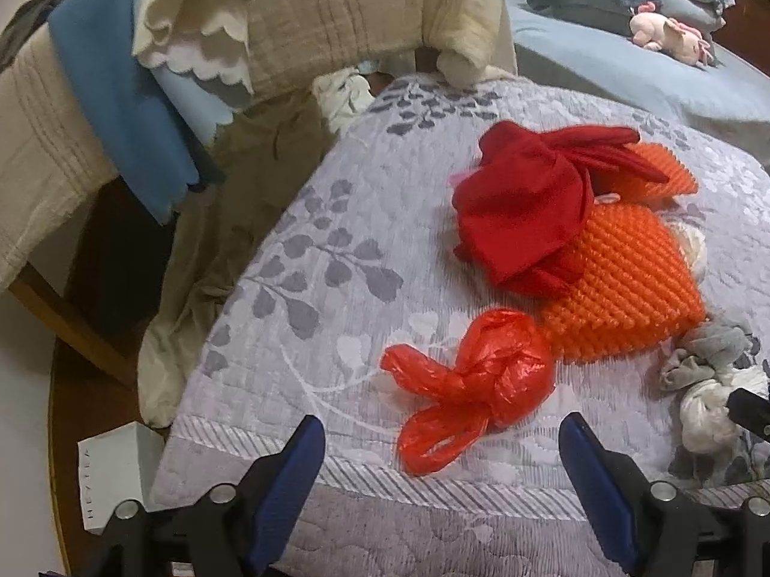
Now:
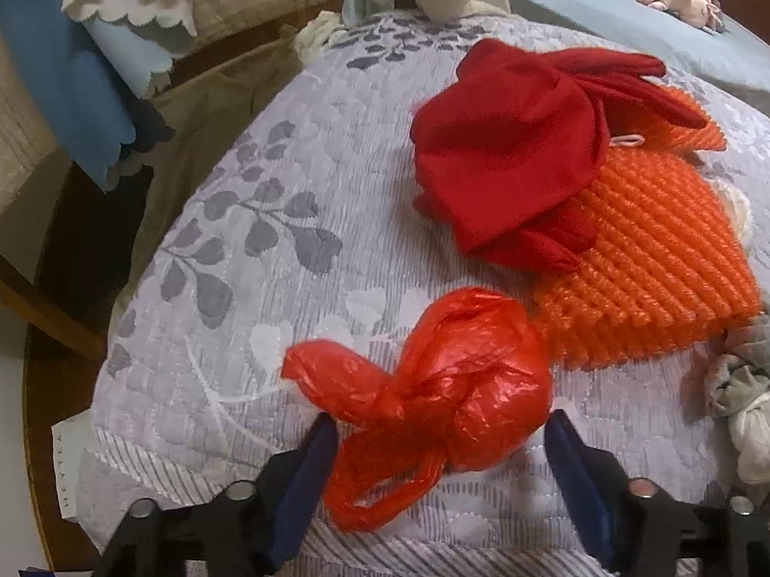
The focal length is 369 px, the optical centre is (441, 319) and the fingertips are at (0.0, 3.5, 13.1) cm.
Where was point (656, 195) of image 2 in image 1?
[625, 239]
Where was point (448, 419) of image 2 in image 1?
[490, 388]
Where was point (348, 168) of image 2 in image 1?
[401, 222]
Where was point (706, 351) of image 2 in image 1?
[668, 349]
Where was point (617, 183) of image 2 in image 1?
[598, 232]
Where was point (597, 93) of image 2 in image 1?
[585, 164]
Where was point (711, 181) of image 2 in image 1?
[672, 224]
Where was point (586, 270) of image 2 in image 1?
[576, 294]
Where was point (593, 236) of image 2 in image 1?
[581, 271]
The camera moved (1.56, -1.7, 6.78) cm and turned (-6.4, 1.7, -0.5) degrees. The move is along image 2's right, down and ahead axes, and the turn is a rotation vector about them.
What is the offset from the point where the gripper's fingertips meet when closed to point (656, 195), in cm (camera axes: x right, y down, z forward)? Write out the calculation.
In image 1: (625, 239)
Lens distortion: too large to triangulate
Depth by eye ≈ 13.8 cm
Right of the camera ≈ 9.7 cm
Down from the camera ≈ -5.6 cm
From the fingertips = (right, down, depth) - fingertips = (9.7, -5.6, 13.8) - (0.0, 3.5, 13.1) = (9.7, -9.1, 0.7) cm
Between the fingers? no
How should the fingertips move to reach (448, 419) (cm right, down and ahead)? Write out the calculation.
In image 1: (490, 388)
Lens distortion: small
Corrected for the turn = (490, 388) rotated by (6.4, -1.7, 0.5) degrees = (478, 346)
Shift in y = 346 - 419 = -73 px
Pixels from centre = 346 - 319 = 27 px
Depth = (focal length · move down - pixels from centre · move ahead) / shift = (369 · (-1.7) - 27 · 6.78) / (-73) = (-627.3 - 183.06) / (-73) = -810.36 / (-73) = 11.1 cm
Right of the camera = (x - centre x) · depth / focal length = (448 - 441) · 11.1 / 369 = 0.2 cm
Down from the camera = (y - centre y) · depth / focal length = (419 - 319) · 11.1 / 369 = 3.0 cm
From the fingertips = (right, down, depth) - fingertips = (0.2, 3.0, 11.1) - (0.0, 3.5, 13.1) = (0.2, -0.5, -2.0) cm
Between the fingers? yes
